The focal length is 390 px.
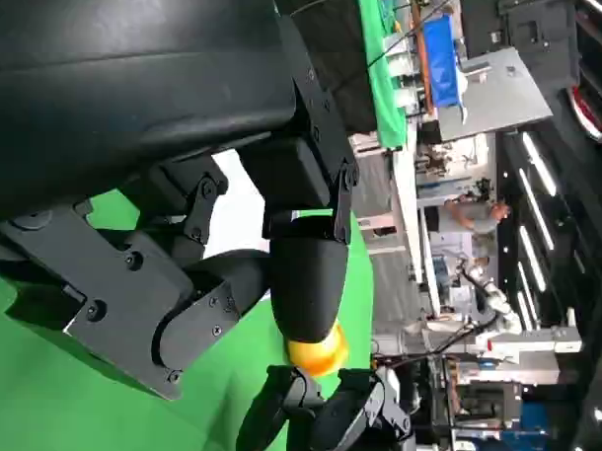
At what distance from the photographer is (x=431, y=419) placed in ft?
9.250

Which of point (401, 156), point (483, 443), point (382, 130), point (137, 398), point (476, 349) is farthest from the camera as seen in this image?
point (483, 443)

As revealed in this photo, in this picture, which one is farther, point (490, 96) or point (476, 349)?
point (476, 349)

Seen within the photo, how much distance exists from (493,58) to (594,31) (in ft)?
10.621

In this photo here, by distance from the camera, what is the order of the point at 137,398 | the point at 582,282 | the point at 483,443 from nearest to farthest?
the point at 137,398 → the point at 483,443 → the point at 582,282

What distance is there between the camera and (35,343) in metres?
0.156

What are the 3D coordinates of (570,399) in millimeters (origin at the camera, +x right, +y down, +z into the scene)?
(3270, 2115, 4623)

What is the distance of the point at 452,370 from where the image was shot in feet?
9.729

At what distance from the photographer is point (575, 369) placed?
4.599m

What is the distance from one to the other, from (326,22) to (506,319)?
86.80 inches

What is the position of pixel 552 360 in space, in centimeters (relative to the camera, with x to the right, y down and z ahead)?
(299.9, 162.3, 456.5)

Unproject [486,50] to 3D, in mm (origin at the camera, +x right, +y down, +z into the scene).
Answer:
(1073, -1018, 2233)

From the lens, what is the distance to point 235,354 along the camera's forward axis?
0.296 m

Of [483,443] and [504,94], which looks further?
[483,443]

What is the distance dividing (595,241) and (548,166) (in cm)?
104.2

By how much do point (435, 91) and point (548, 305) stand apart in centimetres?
495.9

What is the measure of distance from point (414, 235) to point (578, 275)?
14.558 ft

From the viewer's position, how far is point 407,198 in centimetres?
147.4

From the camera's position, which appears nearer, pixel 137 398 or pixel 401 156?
pixel 137 398

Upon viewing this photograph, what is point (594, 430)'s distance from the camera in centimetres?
441.0

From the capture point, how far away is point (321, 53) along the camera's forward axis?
997 mm

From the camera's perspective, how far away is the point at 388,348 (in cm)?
287.7

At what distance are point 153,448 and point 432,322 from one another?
288.4 centimetres
